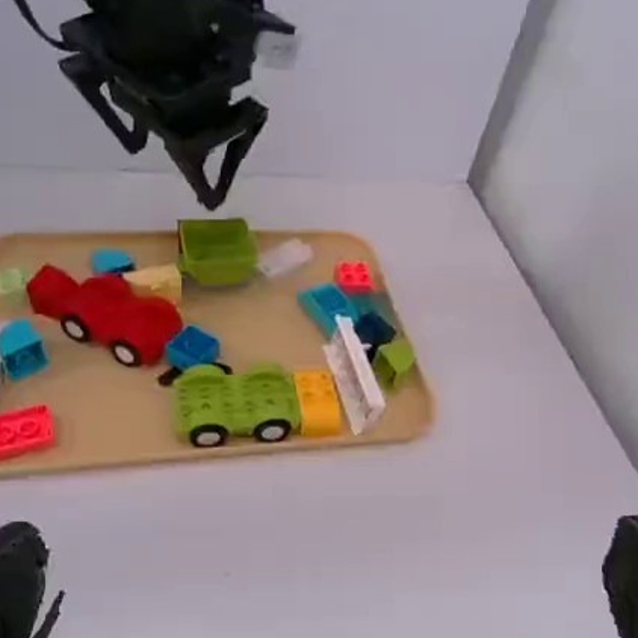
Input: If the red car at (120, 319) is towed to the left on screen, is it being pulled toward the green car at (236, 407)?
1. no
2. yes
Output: 1
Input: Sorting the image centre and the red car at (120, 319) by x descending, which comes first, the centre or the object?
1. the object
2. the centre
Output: 2
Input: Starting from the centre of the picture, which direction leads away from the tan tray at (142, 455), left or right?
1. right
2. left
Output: 1
